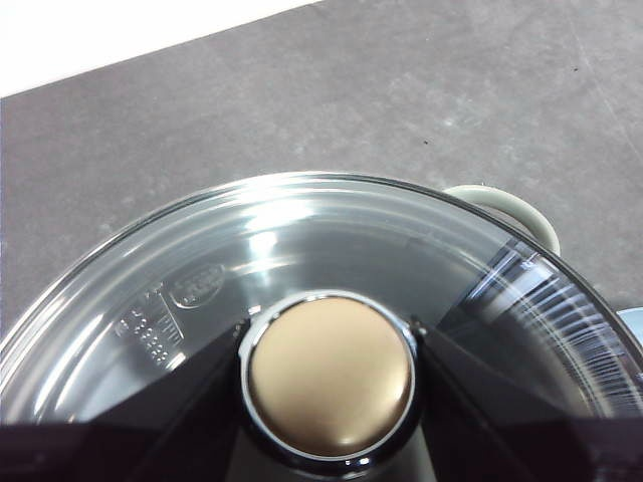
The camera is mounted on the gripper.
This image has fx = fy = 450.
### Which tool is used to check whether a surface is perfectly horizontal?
A spirit level

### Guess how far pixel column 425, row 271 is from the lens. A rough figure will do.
7 inches

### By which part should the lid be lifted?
The knob at its centre

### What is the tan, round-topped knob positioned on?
A transparent lid

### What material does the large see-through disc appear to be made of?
Clear glass

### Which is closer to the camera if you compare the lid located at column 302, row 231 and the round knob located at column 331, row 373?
the round knob

